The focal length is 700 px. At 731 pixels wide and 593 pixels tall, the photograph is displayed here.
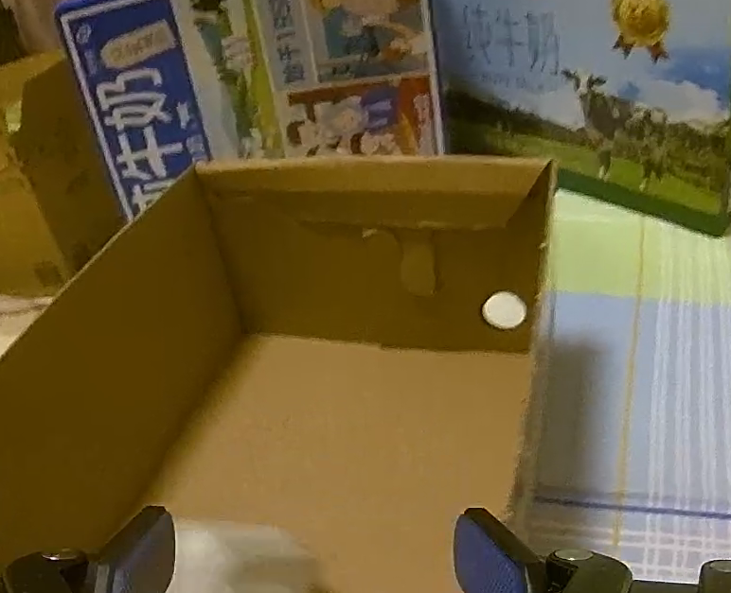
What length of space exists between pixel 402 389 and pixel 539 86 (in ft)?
0.939

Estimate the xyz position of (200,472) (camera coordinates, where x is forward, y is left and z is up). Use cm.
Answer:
(37.9, 9.2, -9.8)

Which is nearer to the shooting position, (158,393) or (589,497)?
(589,497)

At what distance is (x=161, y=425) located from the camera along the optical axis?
1.278ft

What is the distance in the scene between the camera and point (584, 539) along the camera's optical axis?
1.023ft

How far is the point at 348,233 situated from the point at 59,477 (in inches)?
8.15

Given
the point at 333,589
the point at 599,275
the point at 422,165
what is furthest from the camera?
the point at 599,275

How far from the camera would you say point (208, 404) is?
42.4cm

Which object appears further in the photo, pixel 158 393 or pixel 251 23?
pixel 251 23

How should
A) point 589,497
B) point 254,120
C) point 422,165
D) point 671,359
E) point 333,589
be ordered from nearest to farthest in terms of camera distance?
1. point 333,589
2. point 589,497
3. point 422,165
4. point 671,359
5. point 254,120

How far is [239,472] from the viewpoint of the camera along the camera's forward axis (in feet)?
1.233

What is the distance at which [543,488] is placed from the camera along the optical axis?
1.121 ft

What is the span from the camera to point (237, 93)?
522 millimetres

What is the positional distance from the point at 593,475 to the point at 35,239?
1067 millimetres

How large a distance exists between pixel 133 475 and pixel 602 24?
1.435ft

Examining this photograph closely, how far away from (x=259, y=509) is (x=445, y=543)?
0.099 m

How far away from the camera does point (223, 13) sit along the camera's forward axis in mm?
484

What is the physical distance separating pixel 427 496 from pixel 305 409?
0.323 feet

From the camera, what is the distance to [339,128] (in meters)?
0.542

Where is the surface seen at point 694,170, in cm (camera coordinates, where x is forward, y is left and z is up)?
(48.4, -24.6, 9.7)

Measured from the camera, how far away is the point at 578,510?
0.328 m

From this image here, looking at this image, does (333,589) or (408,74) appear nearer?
(333,589)

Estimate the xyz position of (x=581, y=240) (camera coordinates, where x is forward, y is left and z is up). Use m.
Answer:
(0.521, -0.165, 0.044)
